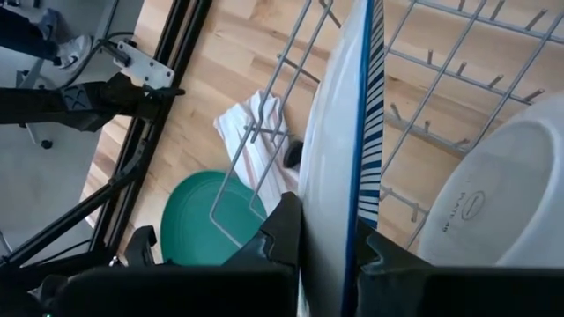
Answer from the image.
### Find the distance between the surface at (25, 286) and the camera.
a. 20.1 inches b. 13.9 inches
a

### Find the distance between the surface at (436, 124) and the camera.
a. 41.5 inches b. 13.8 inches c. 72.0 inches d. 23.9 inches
b

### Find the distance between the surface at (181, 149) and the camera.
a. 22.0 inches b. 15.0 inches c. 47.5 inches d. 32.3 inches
a

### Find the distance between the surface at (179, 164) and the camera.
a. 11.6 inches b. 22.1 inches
b

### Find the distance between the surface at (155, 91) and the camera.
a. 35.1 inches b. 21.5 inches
b

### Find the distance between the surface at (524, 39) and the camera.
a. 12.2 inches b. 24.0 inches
a

